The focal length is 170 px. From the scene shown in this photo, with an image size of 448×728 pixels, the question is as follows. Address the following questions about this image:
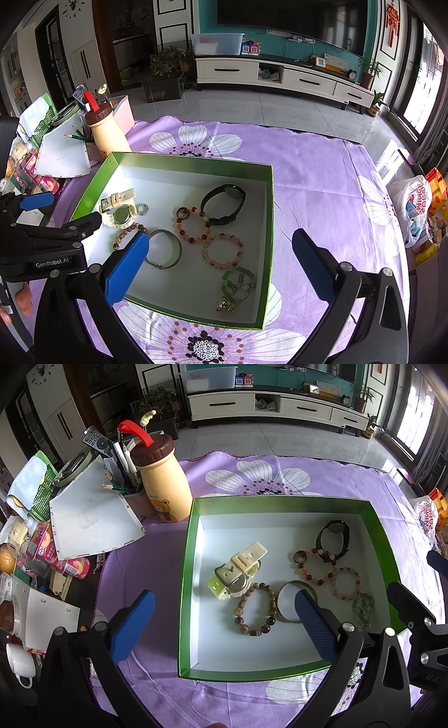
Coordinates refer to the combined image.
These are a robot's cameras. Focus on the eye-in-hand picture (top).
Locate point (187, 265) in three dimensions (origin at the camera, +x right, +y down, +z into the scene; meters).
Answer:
(-0.048, 0.116, 0.218)

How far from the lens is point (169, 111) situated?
1.40 metres

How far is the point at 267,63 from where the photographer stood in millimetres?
1365

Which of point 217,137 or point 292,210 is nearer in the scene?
point 292,210

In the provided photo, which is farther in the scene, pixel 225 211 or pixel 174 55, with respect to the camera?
pixel 174 55

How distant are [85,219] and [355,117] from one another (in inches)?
89.90

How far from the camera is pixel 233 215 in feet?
0.83

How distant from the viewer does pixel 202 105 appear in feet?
4.68

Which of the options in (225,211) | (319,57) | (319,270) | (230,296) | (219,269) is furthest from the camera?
(319,57)

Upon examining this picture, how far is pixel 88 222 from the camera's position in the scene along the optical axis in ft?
0.40

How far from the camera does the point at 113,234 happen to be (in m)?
0.24

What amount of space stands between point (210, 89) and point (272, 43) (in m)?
0.87

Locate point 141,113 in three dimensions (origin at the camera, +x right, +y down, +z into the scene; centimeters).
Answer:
(-76.2, -65.9, 142.9)

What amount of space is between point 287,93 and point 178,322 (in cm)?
192.6

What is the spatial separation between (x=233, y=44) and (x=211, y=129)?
1.38 meters

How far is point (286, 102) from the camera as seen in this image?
1495mm

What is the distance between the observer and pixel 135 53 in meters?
2.29
